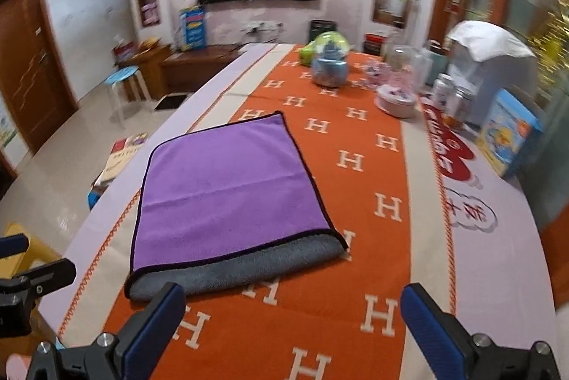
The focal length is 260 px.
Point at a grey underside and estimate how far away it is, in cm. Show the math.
Pixel: (302, 253)
Endpoints: (233, 257), (239, 285)
Apparent size = sqrt((239 - 233)^2 + (285 - 257)^2) = 29 px
Real size ≈ 3.6 cm
Depth = focal length * real size / apparent size = 260 * 3.6 / 29 = 32.3 cm
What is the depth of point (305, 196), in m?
0.394
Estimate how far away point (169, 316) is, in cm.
9.2
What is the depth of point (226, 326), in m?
0.274
